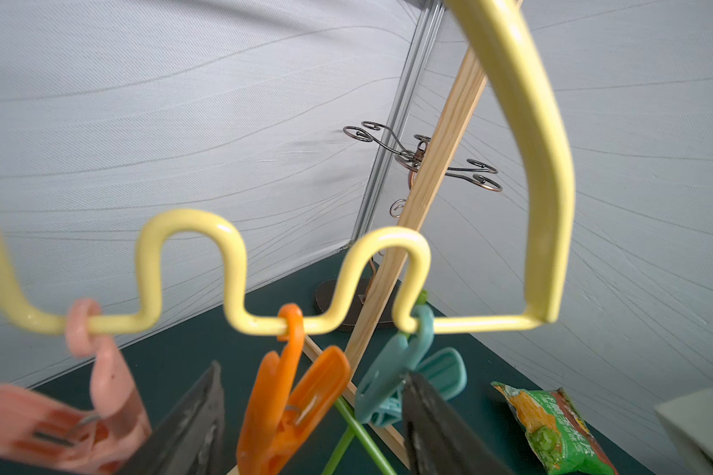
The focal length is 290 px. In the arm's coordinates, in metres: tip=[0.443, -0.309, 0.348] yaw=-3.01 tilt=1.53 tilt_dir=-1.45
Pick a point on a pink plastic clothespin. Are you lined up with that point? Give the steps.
Pink plastic clothespin: at (23, 427)
Going straight down, the gripper lands at: (305, 416)
Offset right in the picture ~ -0.076 m
Offset up in the picture ~ -0.017 m
Picture right, in the arm's axes = (cos(yaw), sin(yaw)) = (cos(-3.01), sin(-3.01)) = (-0.991, -0.131)
Picture up, in the arm's axes = (-sin(yaw), cos(yaw)) = (0.131, -0.991)
Move = offset right * picture right + offset up * picture up = -0.076 * (-0.991, -0.131) + (-0.017) * (0.131, -0.991) = (0.073, 0.027) m
Target = tip + move = (0.443, -0.309) + (0.073, 0.027) = (0.516, -0.282) m
Length of the move = sqrt(0.073**2 + 0.027**2) = 0.078 m
Lined up (within 0.02 m)? 0.078 >= 0.02, so no
